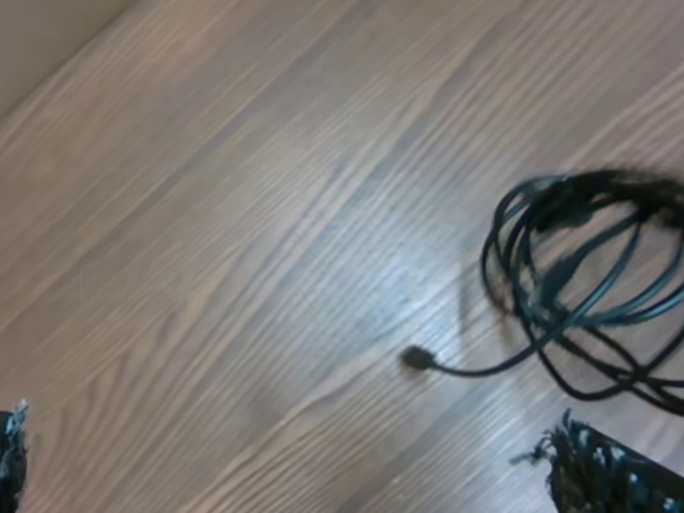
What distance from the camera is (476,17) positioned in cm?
45.7

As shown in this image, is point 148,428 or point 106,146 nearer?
point 148,428

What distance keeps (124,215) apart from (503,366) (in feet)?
1.058

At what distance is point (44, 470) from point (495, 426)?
1.126ft

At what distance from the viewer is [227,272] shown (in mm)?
429

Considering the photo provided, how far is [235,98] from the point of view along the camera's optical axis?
0.462 m

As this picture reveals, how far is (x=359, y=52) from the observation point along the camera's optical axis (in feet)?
1.509

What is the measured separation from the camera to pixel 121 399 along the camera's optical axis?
1.359 ft

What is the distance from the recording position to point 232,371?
1.351 feet

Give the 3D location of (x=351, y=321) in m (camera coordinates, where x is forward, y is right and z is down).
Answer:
(0.413, 0.006, 0.048)

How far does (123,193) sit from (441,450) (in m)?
0.325

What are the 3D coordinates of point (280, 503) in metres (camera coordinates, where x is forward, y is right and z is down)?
(0.389, -0.045, 0.177)

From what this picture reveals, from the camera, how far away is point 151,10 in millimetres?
489

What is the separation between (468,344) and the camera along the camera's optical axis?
1.319 feet

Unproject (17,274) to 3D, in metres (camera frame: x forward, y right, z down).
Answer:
(0.445, -0.280, 0.015)

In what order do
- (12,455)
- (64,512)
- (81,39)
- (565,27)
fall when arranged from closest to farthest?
(12,455) < (64,512) < (565,27) < (81,39)

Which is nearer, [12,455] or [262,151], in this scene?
[12,455]

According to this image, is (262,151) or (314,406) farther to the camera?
(262,151)

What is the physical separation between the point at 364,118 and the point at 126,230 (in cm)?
21.9

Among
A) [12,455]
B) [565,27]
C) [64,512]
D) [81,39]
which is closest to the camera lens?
[12,455]

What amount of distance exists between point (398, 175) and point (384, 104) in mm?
62

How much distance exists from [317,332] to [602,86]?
0.950ft

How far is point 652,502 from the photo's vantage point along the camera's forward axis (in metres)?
0.074
